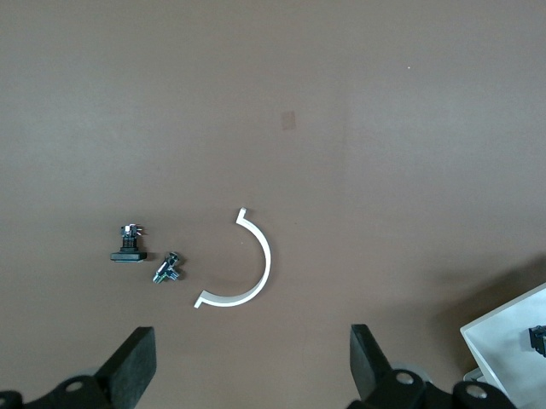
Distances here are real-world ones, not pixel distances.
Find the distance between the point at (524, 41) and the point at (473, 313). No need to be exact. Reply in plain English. The point at (524, 41) and the point at (473, 313) are 466 mm apart.
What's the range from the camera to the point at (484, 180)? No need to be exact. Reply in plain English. The depth of the point at (484, 180) is 559 mm.
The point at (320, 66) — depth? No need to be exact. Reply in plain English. The camera sees the point at (320, 66) at a depth of 538 mm.
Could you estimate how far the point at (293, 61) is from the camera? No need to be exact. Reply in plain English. Along the camera's viewing axis, the point at (293, 61) is 538 mm out.
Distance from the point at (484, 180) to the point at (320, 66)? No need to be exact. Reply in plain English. Straight-line distance, the point at (320, 66) to the point at (484, 180): 338 mm.
